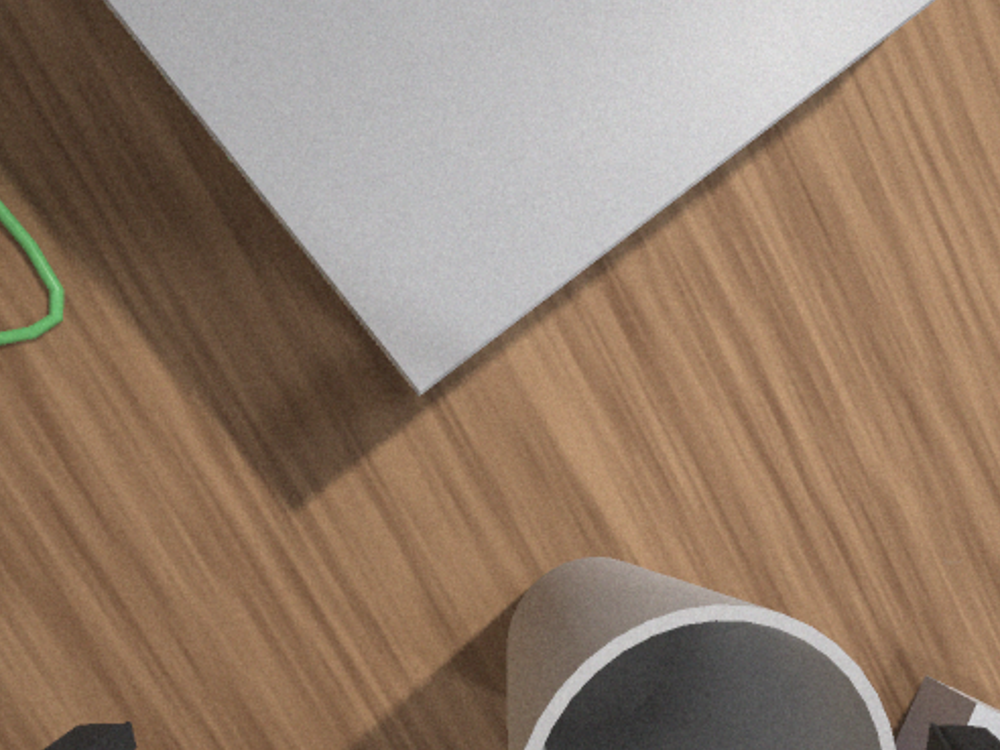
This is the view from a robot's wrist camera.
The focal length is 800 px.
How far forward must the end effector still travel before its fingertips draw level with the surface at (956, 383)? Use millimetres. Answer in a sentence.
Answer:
The fingertips would draw level with the surface at (956, 383) after a forward move of 182 mm.
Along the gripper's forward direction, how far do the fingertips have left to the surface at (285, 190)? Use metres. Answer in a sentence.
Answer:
In the pointing direction, the distance still to close between the jaws and the surface at (285, 190) is 0.092 m.
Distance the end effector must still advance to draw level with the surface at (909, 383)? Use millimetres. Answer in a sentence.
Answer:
To be level with the surface at (909, 383), the gripper must still advance 179 mm.
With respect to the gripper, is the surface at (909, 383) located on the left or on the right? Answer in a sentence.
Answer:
To bring the tool in line with the surface at (909, 383), nudge it right.
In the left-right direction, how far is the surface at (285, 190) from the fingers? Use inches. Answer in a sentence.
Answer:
Compared with the fingertips, the surface at (285, 190) sits off to the side by 2.3 in to the left.
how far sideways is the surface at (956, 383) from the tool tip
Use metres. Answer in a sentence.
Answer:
Compared with the fingertips, the surface at (956, 383) sits off to the side by 0.135 m to the right.
